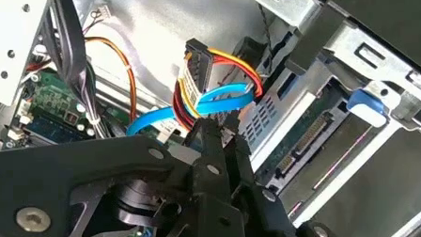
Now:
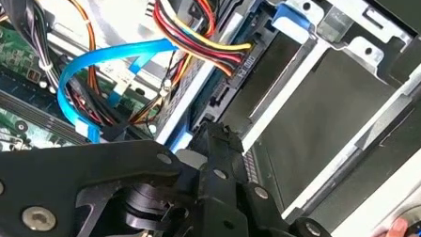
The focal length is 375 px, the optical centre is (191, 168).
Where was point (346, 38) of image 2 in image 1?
[418, 118]
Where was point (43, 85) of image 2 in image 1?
[81, 127]
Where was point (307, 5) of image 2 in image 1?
[385, 91]
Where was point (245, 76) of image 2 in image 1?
[313, 152]
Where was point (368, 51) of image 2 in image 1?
out of view
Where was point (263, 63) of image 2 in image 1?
[332, 140]
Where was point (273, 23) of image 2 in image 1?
[349, 108]
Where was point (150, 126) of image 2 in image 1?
hidden
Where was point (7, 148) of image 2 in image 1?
hidden
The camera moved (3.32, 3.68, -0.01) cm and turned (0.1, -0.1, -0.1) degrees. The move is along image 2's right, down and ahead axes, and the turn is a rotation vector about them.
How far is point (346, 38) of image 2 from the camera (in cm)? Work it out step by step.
In image 1: (418, 118)
Lens distortion: small
Without the rotation = (418, 118) rotated by (-0.1, 0.1, 0.1) degrees = (419, 119)
Parallax in y = 119 − 38 = 81 px
Pixels from centre = 119 − 168 = -49 px
Depth = (focal length × move down − pixels from centre × move ahead) / parallax = (375 × 3.68 − (-49) × (-0.01)) / 81 = (1380 − 0.49) / 81 = 1379.51 / 81 = 17.0 cm
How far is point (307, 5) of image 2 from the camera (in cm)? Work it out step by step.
In image 1: (385, 91)
Lens distortion: small
Without the rotation = (385, 91) rotated by (-0.1, 0.1, 0.1) degrees = (386, 92)
Parallax in y = 92 − 5 = 87 px
Pixels from centre = 92 − 168 = -76 px
Depth = (focal length × move down − pixels from centre × move ahead) / parallax = (375 × 3.68 − (-76) × (-0.01)) / 87 = (1380 − 0.76) / 87 = 1379.24 / 87 = 15.9 cm
